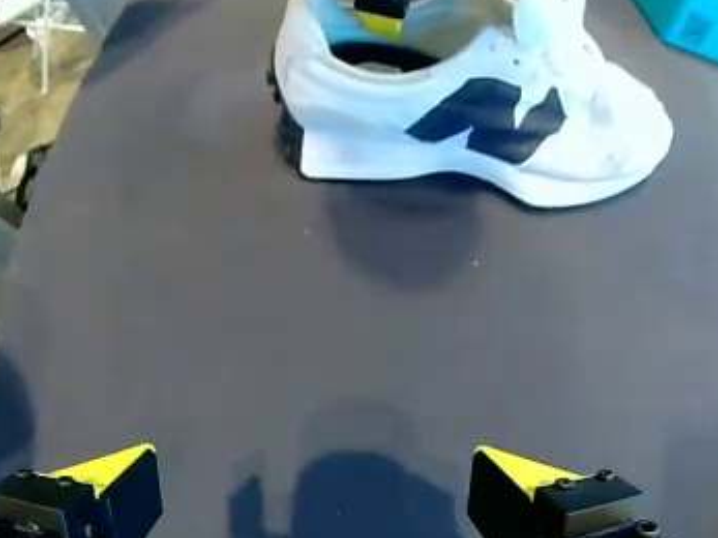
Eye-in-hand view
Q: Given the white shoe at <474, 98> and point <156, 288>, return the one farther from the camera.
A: point <156, 288>
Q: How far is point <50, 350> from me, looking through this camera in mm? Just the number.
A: 252
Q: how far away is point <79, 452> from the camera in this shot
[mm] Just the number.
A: 225
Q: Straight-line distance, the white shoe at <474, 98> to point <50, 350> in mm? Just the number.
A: 323
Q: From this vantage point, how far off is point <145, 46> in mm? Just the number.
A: 371
